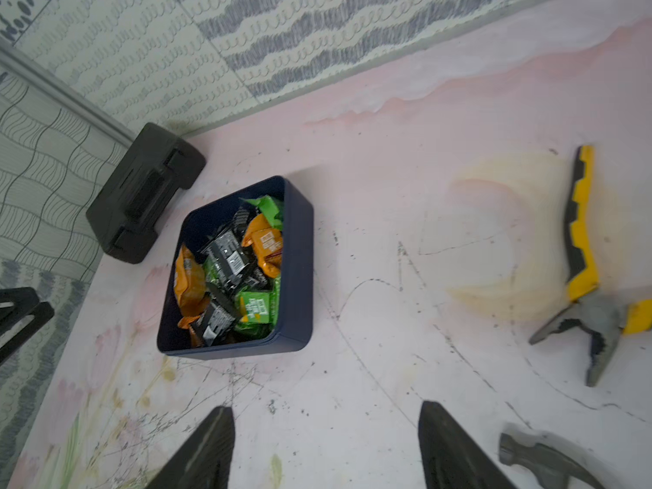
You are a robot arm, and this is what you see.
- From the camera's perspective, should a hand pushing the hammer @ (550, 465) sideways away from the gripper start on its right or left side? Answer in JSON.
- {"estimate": "left"}
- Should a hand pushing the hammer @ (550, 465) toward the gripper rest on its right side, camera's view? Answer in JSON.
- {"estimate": "yes"}
